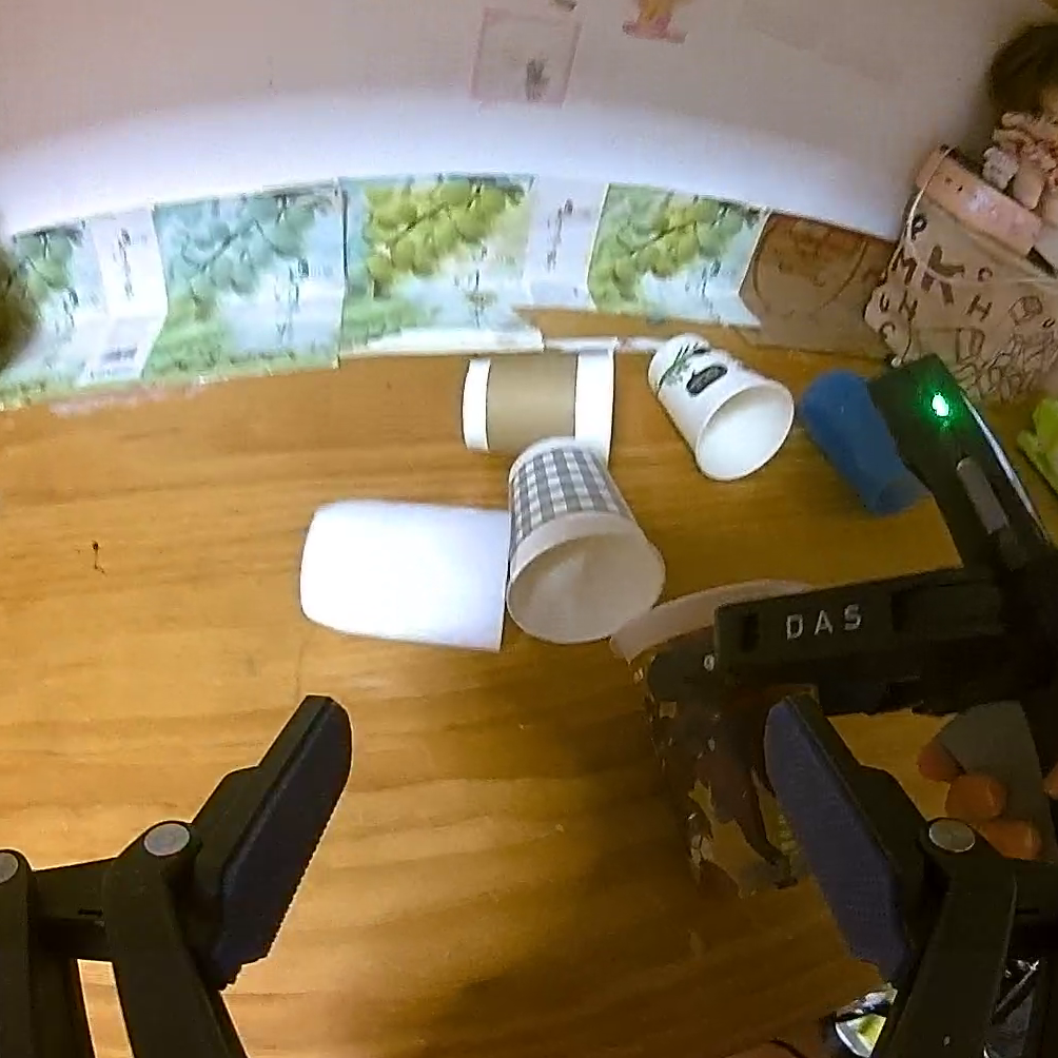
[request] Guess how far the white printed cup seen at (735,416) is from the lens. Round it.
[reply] around 39 cm
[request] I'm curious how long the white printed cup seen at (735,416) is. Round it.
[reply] around 10 cm
